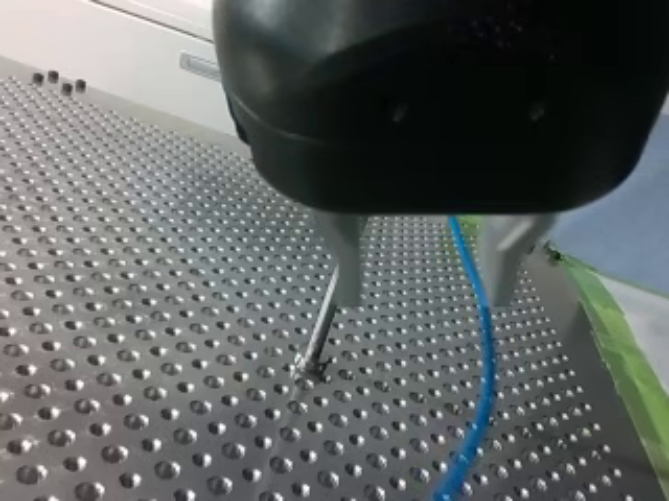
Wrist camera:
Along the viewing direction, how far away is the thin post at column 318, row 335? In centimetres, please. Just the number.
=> 32
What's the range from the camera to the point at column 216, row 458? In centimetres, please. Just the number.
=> 25
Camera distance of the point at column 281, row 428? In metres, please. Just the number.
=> 0.28
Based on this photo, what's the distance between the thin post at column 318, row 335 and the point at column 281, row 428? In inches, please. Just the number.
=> 2
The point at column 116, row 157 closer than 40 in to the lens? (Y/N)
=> Y
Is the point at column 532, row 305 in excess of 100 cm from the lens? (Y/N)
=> N
